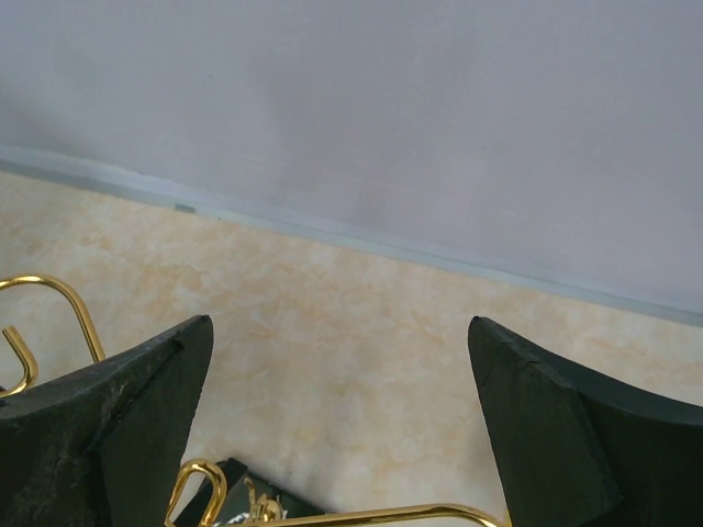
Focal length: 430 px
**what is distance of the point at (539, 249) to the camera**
453 millimetres

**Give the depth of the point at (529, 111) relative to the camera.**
305 millimetres

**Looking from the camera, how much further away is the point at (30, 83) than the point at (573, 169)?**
92 millimetres

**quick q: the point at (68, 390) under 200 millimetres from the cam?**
yes

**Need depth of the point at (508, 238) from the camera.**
451 millimetres

